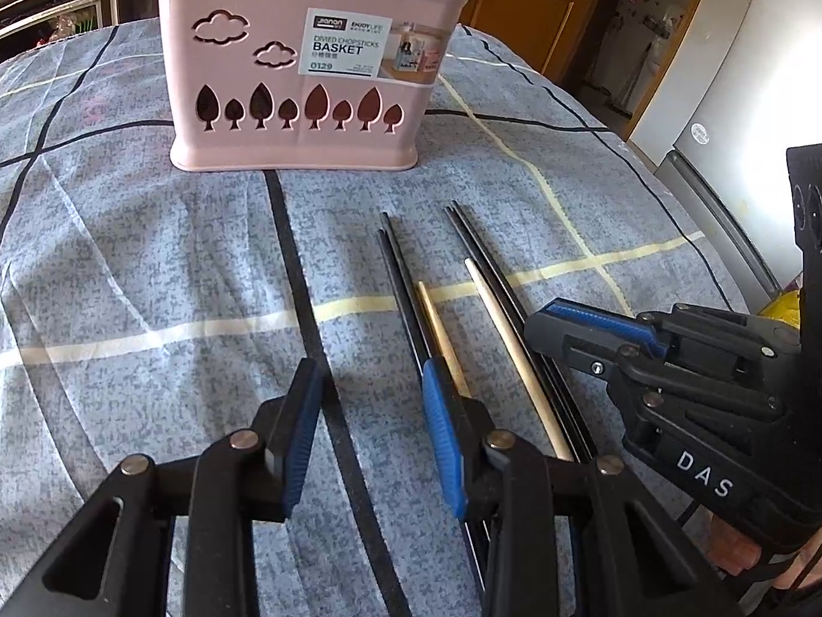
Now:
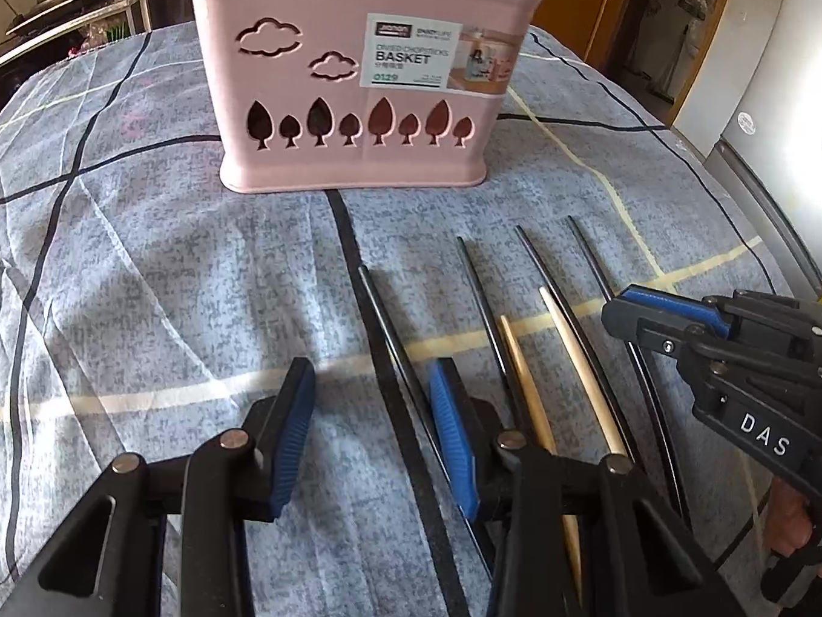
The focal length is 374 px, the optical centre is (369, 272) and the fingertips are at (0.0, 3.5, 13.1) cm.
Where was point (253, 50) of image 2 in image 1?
[205, 38]
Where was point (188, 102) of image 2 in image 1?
[147, 91]
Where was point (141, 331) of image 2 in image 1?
[89, 289]
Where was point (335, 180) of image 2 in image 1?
[273, 162]
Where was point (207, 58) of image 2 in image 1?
[165, 46]
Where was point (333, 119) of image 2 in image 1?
[273, 104]
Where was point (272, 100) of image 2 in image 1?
[220, 84]
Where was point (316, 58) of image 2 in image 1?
[260, 47]
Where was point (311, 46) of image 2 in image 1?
[256, 36]
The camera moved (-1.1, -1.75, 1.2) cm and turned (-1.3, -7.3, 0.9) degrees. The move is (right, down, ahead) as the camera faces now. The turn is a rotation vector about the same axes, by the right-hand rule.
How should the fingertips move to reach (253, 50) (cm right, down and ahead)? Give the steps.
Same point in image 1: (205, 38)
Lens distortion: too large to triangulate
Estimated depth ≈ 12.5 cm
Right of the camera ≈ -4.7 cm
Down from the camera ≈ -8.9 cm
From the fingertips = (right, down, depth) - fingertips = (-4.7, -8.9, 12.5) - (0.0, 3.5, 13.1) = (-4.7, -12.4, -0.6) cm
Between the fingers? no
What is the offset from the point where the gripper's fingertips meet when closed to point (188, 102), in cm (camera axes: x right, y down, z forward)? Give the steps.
Same point in image 1: (147, 91)
Lens distortion: too large to triangulate
Estimated depth ≈ 22.3 cm
Right of the camera ≈ -12.9 cm
Down from the camera ≈ -12.1 cm
From the fingertips = (right, down, depth) - fingertips = (-12.9, -12.1, 22.3) - (0.0, 3.5, 13.1) = (-12.9, -15.6, 9.2) cm
Between the fingers? no
